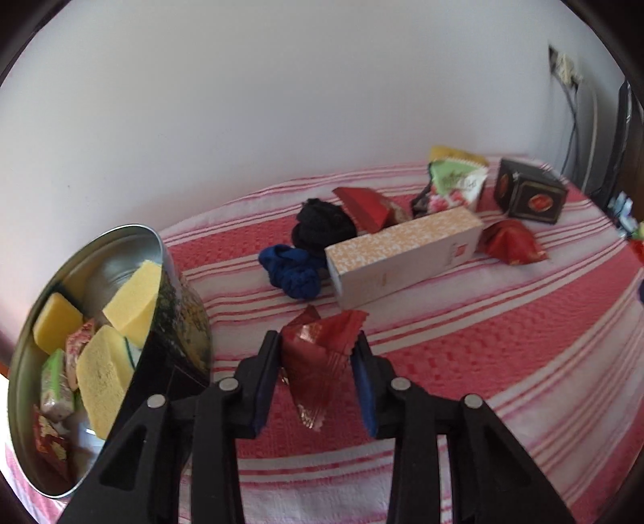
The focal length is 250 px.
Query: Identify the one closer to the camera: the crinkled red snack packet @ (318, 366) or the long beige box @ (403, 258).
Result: the crinkled red snack packet
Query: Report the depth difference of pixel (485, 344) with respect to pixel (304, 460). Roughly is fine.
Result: 2 cm
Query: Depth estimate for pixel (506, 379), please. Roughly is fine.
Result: 10 cm
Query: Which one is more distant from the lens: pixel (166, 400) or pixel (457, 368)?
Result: pixel (457, 368)
